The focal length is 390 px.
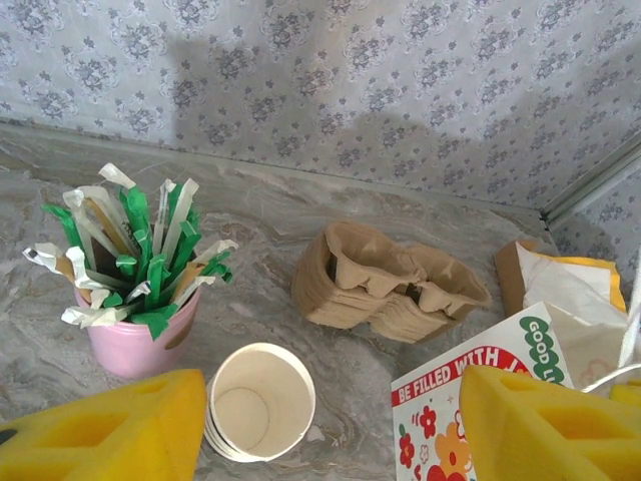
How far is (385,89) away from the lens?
0.603m

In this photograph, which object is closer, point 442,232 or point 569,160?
point 442,232

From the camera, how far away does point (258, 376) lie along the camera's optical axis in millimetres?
392

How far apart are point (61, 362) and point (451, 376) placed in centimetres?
41.9

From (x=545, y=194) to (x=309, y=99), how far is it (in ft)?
2.004

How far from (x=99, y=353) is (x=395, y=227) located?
0.492 metres

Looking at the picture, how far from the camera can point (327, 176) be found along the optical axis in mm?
723

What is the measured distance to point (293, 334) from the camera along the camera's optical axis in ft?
1.734

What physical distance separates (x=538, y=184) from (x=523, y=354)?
63.3 cm

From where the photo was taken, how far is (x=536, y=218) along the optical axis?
90.1cm

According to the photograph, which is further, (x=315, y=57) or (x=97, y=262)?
(x=315, y=57)

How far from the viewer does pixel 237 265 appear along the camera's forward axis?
556 mm

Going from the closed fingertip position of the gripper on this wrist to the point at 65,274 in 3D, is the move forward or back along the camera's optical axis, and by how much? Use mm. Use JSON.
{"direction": "forward", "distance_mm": 184}

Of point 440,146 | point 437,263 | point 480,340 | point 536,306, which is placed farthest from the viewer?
point 440,146

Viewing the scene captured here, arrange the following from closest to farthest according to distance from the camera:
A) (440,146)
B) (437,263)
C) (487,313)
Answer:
(437,263), (487,313), (440,146)

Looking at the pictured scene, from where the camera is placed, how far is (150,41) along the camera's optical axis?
19.62 inches

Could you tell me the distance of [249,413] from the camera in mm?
406

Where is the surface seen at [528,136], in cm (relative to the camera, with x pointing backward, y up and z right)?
(-72.7, 19.4, 37.8)

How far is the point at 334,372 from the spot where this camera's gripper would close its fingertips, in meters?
0.448

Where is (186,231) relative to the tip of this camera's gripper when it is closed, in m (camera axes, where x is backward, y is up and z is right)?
(-0.217, 0.042, -0.111)

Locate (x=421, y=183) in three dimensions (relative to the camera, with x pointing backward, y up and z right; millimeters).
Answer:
(-805, 117, 196)

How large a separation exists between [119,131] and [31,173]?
13.9 centimetres

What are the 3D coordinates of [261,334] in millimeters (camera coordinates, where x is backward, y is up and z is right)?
(-513, -121, -83)

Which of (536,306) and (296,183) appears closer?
(536,306)

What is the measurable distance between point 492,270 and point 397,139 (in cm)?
30.2

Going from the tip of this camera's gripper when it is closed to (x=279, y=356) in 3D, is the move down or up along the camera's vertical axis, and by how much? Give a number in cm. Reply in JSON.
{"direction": "down", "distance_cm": 6.8}

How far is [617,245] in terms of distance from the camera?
805mm
